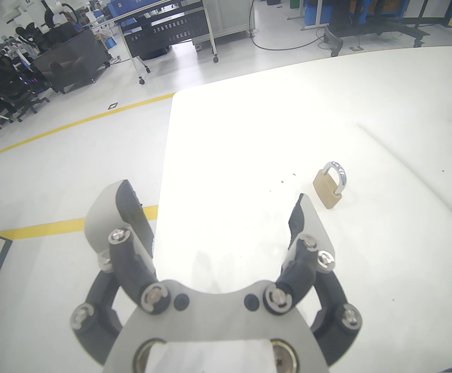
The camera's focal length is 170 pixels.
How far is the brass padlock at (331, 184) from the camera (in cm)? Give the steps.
Real span ≈ 4.2 cm
Edge pixels: (318, 171), (341, 194)
Apparent span = √((341 - 318)² + (194 - 171)²) = 33 px
Distance from the camera = focal length · real span / apparent span = 170 · 4.2 / 33 = 21.6 cm
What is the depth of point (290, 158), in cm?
28.2
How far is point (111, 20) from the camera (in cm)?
192.4
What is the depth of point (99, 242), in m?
0.076
